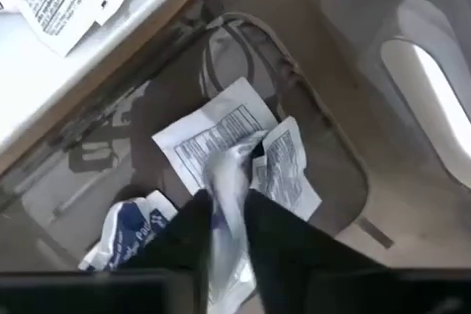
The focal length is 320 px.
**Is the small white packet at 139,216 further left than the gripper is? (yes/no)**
Yes.

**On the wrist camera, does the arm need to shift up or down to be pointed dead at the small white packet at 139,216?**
Down.

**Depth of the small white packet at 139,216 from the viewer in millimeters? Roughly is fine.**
About 139 mm.

